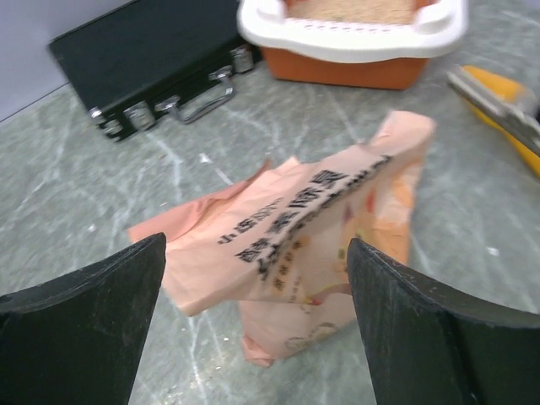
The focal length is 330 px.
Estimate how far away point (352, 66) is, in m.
0.46
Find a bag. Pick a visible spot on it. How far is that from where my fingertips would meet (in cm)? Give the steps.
Where the fingertips would meet: pixel (255, 244), depth: about 14.9 cm
Bag: pixel (312, 228), depth: about 25.6 cm
Ahead = object depth - fingertip depth = 25.6 - 14.9 = 10.7 cm
Right of the fingertips: about 4.0 cm
Down from the fingertips: about 0.1 cm
Straight-line distance = sqrt(ahead^2 + right^2 + down^2) = sqrt(10.7^2 + 4.0^2 + 0.1^2) = 11.4 cm
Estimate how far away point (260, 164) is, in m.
0.46
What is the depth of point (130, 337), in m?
0.11
